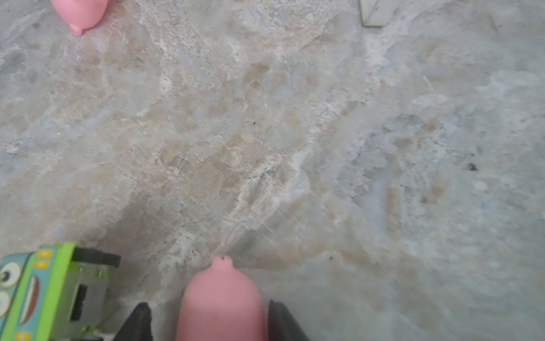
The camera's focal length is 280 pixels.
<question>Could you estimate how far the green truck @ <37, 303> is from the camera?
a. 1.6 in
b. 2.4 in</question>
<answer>b</answer>
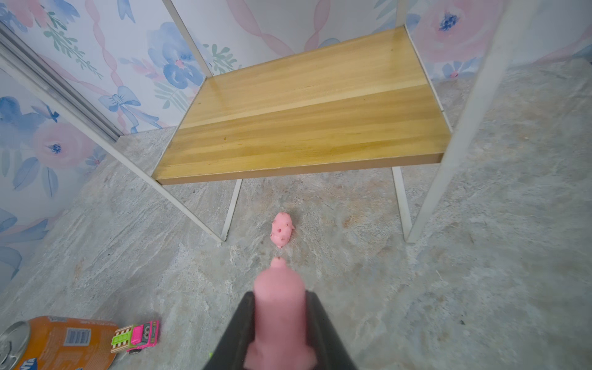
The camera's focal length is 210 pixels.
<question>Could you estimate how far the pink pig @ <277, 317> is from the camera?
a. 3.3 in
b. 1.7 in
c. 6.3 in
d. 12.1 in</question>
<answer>a</answer>
